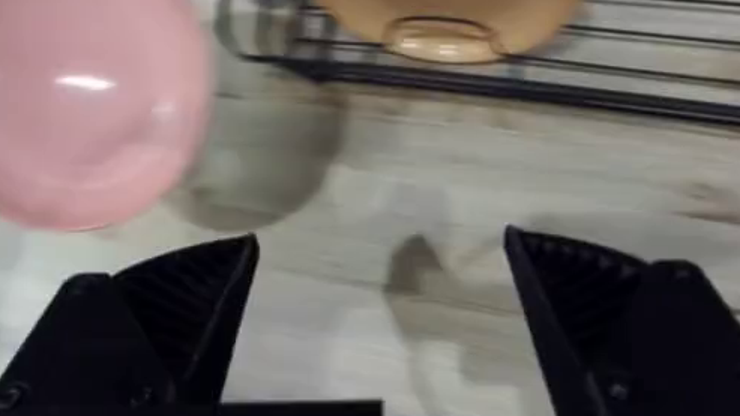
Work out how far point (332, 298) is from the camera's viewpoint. Along the camera's viewing axis, point (332, 298) is 41.9 cm out.
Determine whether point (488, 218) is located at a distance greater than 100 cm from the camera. No
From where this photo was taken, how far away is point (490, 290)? Measured from the camera, point (490, 290) is 39.5 cm away.
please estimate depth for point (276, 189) The distance between the lens and point (276, 189) is 43.5 cm.
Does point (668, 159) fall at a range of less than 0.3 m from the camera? No
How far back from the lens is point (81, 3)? Seen from the camera, point (81, 3) lies at a depth of 28.8 cm.
